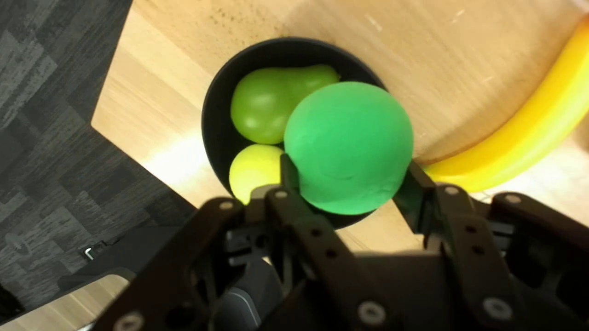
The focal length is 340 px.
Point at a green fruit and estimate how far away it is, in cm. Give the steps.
Location: (263, 106)
Edge pixels: (240, 133), (302, 67)
Apparent size = √((302 − 240)² + (133 − 67)²) = 91 px
Actual size ≈ 7.6 cm
Distance = focal length × actual size / apparent size = 340 × 7.6 / 91 = 28.4 cm
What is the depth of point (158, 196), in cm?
169.1
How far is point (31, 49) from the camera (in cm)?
148.4
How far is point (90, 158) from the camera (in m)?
1.70
